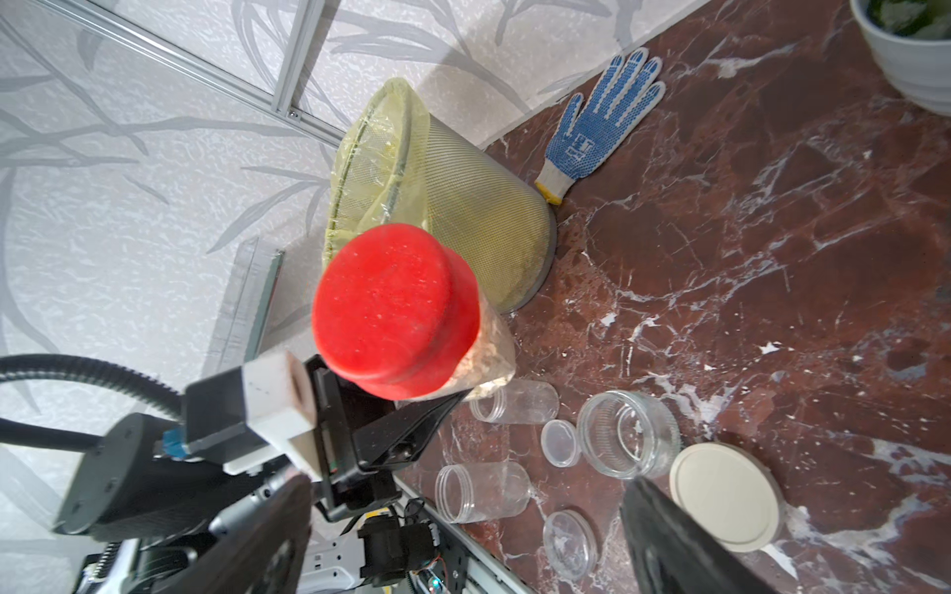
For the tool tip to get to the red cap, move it 2.8 cm left, 2.3 cm up and 5.0 cm forward.
